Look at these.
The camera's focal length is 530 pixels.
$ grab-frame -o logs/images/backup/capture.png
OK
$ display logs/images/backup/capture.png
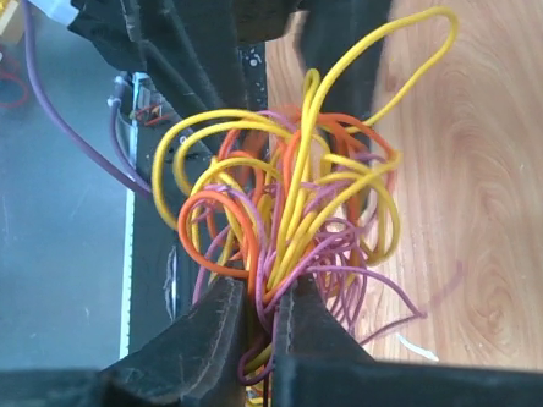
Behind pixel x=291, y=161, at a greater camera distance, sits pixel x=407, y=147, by 27 cm.
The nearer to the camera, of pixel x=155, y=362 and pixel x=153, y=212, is pixel x=155, y=362.
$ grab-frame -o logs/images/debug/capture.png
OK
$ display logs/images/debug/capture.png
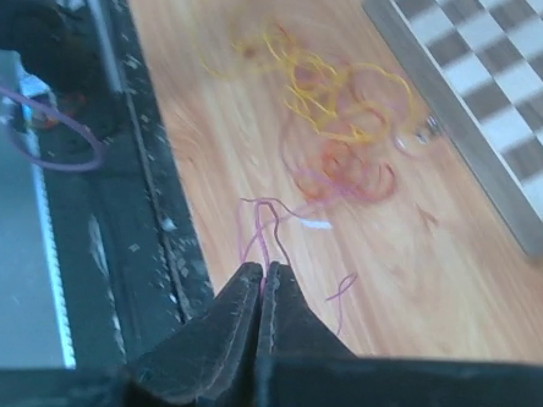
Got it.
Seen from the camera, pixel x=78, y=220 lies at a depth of 56 cm.
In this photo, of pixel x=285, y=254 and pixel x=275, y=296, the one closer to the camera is pixel x=275, y=296.
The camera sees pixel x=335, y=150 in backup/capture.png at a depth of 16 cm.
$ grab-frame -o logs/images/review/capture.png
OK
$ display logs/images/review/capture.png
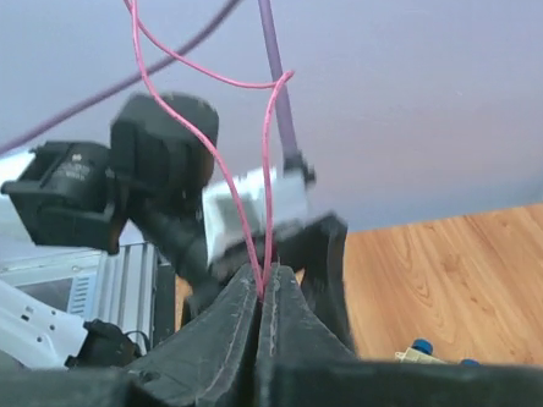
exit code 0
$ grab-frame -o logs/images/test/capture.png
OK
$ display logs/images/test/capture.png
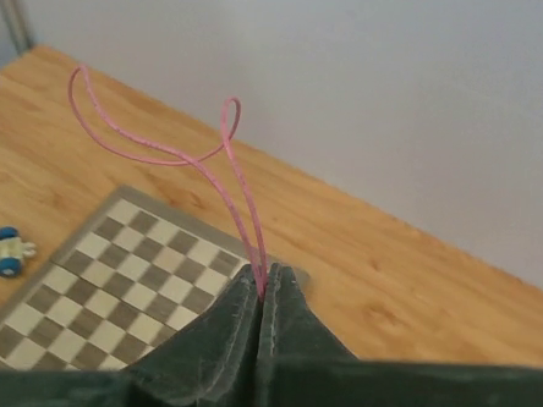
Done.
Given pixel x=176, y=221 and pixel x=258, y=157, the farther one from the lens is pixel x=258, y=157.
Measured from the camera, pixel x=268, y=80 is 70 cm away.
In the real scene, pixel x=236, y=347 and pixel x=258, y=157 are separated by 71 cm, point to point.
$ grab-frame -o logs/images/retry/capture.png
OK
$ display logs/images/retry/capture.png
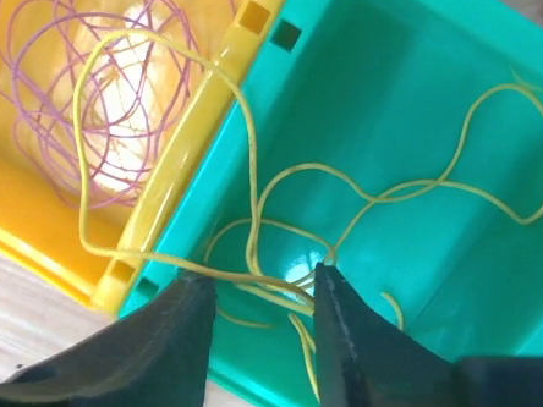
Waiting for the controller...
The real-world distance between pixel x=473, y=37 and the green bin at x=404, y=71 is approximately 8 cm.
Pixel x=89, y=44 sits 23 cm from the camera.
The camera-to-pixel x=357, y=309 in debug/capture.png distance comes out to 44 cm.
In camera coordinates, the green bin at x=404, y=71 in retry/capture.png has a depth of 21 cm.
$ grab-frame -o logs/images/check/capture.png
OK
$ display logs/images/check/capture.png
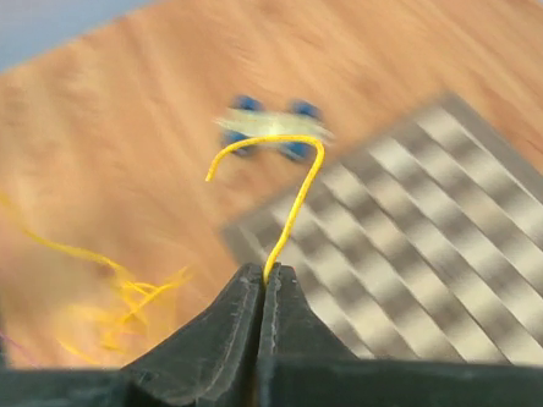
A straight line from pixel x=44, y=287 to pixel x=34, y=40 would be 38 cm long.
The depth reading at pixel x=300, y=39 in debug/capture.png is 55 cm.
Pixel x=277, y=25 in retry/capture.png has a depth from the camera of 14 cm.
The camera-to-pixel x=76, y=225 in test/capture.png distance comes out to 70 cm.
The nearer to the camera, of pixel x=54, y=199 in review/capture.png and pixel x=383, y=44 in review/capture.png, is pixel x=54, y=199 in review/capture.png.
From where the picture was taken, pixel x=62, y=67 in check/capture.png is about 69 cm away.
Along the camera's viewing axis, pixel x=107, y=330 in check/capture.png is 51 cm out.
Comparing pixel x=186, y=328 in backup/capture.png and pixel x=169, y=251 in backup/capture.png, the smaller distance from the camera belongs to pixel x=186, y=328 in backup/capture.png.
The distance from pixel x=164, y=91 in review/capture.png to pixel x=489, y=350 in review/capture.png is 56 cm.
